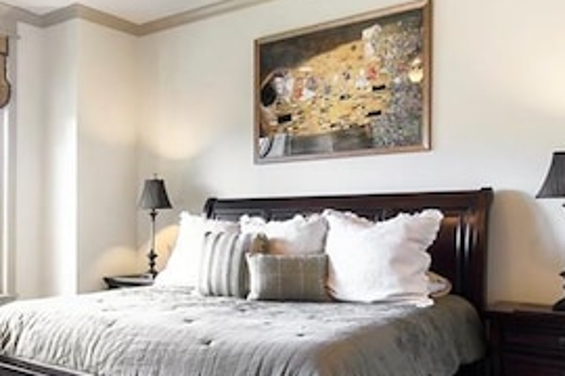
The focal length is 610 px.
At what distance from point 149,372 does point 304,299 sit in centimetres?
117

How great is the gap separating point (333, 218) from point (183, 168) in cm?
180

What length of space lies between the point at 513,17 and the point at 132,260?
10.7ft

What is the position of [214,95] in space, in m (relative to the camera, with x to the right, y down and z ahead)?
(-0.57, -0.74, 4.96)

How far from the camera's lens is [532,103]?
3875 mm

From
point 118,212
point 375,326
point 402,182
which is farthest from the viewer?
point 118,212

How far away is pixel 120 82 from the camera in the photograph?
5.13 meters

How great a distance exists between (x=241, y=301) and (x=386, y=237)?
2.78 feet

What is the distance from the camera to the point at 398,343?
8.46 feet

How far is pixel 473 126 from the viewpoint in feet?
13.2

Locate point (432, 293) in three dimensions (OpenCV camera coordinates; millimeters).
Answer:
(762, 577, 3493)

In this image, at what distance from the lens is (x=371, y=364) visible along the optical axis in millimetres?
2303

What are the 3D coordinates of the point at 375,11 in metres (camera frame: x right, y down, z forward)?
(0.55, -1.14, 4.32)

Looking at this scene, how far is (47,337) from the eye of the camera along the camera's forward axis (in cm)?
258

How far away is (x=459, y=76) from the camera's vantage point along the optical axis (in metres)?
4.08

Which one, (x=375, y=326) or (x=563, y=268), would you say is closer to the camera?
(x=375, y=326)

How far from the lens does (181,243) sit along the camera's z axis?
4016 mm

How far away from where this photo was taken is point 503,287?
3.86m

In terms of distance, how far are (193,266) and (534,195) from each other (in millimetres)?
1978

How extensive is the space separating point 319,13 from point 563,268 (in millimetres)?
2244

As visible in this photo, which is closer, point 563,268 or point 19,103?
point 563,268

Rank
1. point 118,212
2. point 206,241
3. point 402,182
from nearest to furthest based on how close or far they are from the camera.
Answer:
point 206,241, point 402,182, point 118,212

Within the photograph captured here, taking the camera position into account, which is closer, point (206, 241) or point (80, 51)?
point (206, 241)
